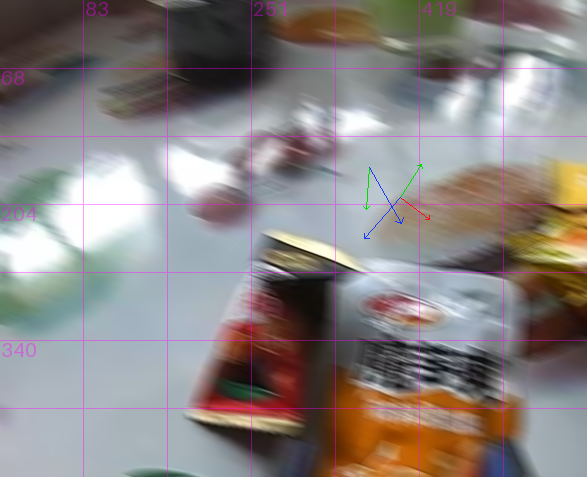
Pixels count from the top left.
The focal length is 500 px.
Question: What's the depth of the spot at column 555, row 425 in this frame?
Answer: Close to 4.6 inches.

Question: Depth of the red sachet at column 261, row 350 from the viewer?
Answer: That's 4.9 inches.

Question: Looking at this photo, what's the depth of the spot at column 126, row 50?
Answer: It's roughly 12.8 inches from the lens.

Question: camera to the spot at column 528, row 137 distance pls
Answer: About 8.1 inches from the camera.

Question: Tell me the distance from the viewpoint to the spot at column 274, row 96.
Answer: 9.7 inches.

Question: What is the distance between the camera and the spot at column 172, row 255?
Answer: Looks like 7.1 inches.

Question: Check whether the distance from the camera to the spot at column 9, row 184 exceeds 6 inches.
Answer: Yes

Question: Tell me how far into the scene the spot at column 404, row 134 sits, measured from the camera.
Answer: Roughly 8.4 inches.

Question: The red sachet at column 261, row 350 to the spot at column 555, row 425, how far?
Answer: Just about 3.3 inches.

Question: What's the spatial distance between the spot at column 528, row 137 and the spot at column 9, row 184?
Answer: roughly 10.2 inches

